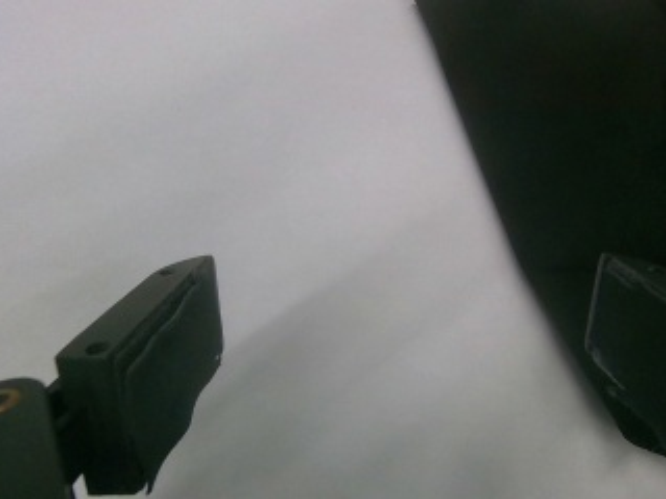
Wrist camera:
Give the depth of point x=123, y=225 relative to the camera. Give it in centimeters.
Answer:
14.5 cm
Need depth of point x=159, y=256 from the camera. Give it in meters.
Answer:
0.142 m
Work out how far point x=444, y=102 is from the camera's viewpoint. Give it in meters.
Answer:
0.179 m
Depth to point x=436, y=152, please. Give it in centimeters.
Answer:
16.9 cm
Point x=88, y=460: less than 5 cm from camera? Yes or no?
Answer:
No
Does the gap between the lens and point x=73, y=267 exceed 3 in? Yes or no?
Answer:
Yes
